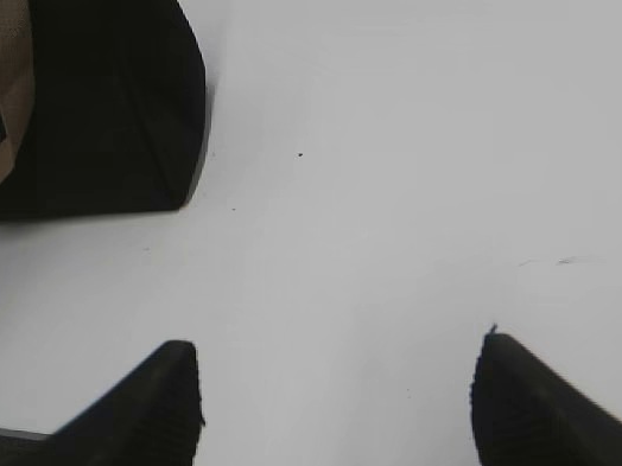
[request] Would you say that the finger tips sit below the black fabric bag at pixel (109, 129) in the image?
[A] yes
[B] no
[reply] [A]
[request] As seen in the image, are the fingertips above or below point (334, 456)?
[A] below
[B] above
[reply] [B]
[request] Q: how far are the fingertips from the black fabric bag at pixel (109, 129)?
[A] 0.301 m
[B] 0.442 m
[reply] [A]
